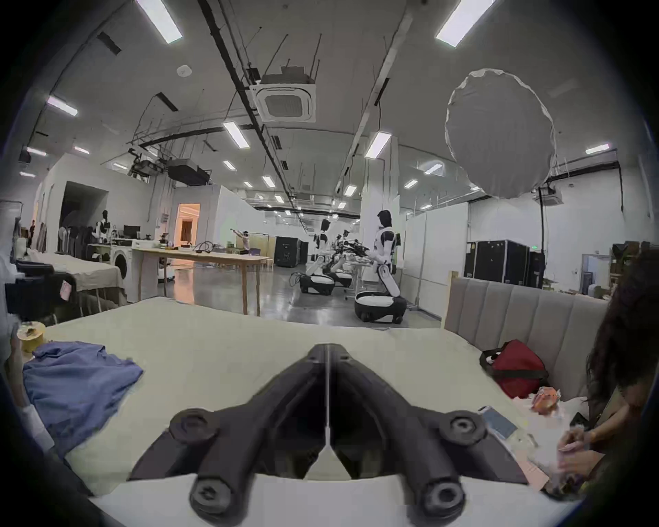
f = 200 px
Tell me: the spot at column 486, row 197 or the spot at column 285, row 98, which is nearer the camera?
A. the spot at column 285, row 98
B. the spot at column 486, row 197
A.
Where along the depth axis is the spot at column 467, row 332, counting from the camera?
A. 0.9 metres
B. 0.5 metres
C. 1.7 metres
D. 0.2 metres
A.
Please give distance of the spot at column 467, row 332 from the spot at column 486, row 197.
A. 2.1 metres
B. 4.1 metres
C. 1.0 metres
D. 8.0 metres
D.
